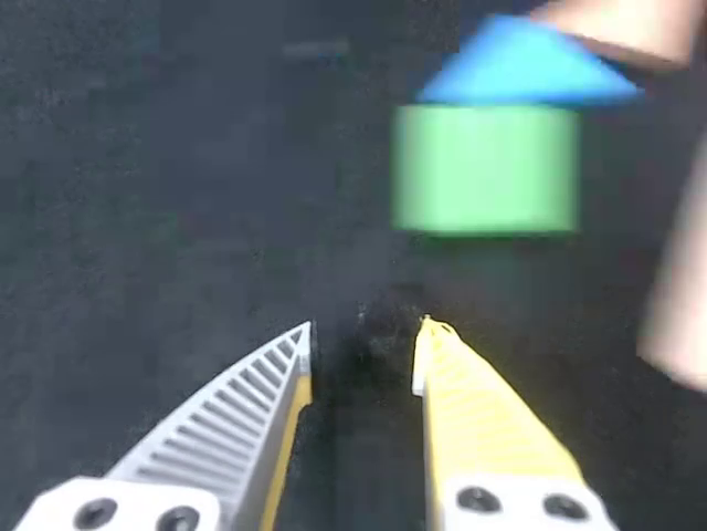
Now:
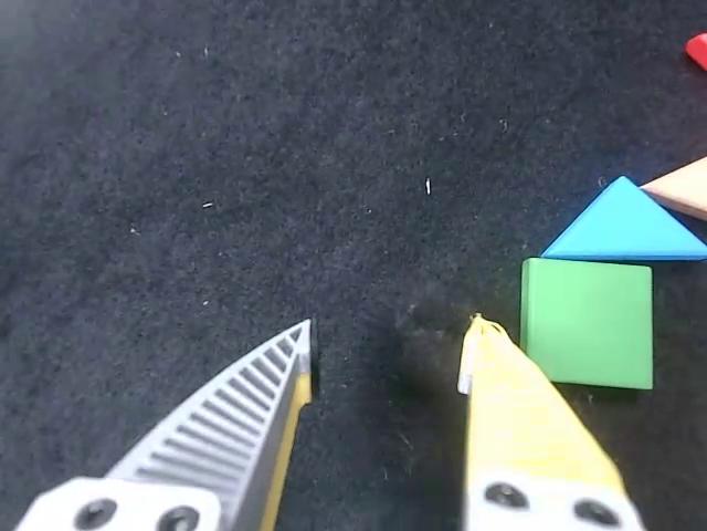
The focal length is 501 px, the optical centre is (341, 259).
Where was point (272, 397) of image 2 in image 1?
on the gripper
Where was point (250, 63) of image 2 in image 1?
out of view
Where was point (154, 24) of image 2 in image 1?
out of view
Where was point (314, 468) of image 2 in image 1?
[129, 407]
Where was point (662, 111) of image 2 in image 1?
out of view
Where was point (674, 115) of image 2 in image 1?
out of view
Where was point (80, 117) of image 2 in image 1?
out of view
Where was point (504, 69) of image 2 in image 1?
out of view
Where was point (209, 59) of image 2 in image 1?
out of view
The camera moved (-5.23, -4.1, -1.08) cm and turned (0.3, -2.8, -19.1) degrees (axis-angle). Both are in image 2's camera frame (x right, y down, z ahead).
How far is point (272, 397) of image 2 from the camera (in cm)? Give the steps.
In image 1: it moves with the camera, so can't triangulate
Depth by eye ≈ 10.0 cm
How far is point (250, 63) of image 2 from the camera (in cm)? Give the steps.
In image 1: out of view, so can't triangulate
Depth by eye ≈ 16.2 cm
